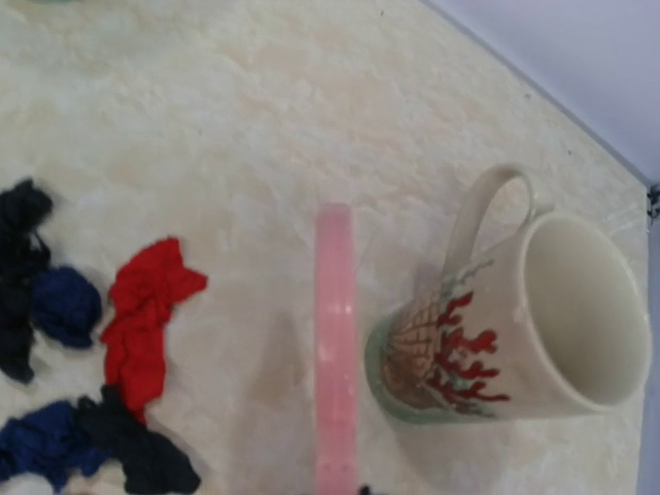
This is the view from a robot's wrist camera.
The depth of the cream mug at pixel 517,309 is 19.9 centimetres.
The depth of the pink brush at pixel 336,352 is 12.2 centimetres.
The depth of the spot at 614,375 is 22.3 centimetres.
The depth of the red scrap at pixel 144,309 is 26.3 centimetres.
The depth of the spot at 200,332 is 27.6 centimetres.
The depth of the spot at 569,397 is 19.2 centimetres.
